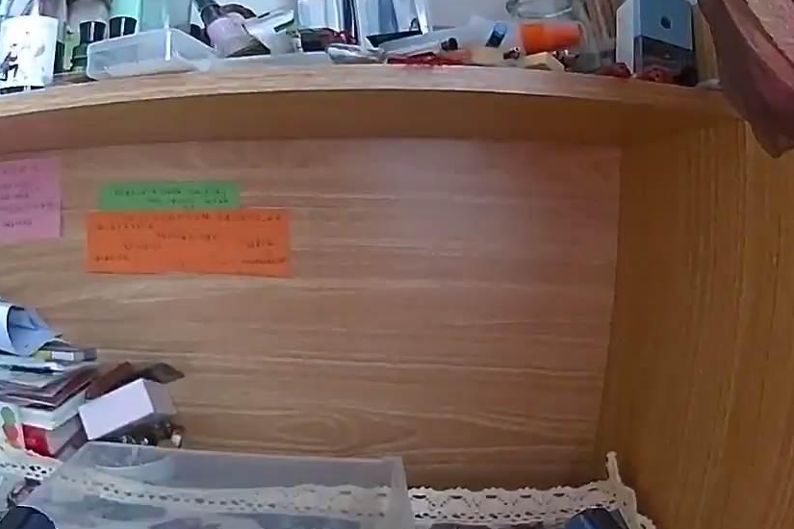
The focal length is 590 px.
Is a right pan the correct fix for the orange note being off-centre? No.
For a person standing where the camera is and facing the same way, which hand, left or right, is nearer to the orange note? Left.
